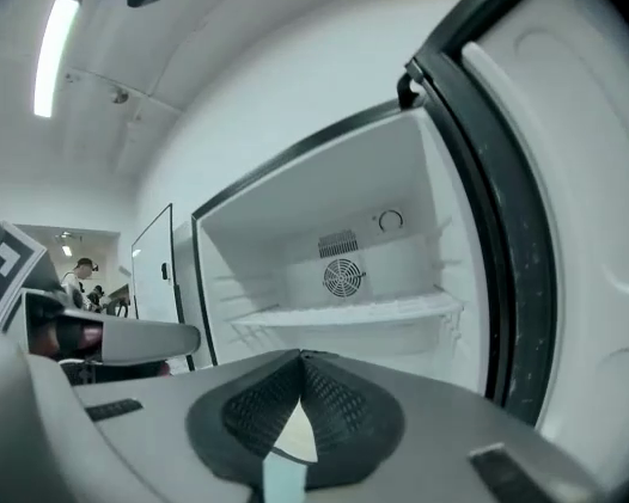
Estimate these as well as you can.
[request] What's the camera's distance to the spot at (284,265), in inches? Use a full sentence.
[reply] Measured from the camera, the spot at (284,265) is 17.4in away.
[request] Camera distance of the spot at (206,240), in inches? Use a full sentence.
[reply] The spot at (206,240) appears at a camera distance of 11.7in.
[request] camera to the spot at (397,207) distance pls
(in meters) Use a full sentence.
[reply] The spot at (397,207) has a depth from the camera of 0.330m.
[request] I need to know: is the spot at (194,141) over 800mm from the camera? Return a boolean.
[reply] True
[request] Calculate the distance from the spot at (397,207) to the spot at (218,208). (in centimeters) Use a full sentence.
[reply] A straight line from the spot at (397,207) to the spot at (218,208) would be 31.9cm long.
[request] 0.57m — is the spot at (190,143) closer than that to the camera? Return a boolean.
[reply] False
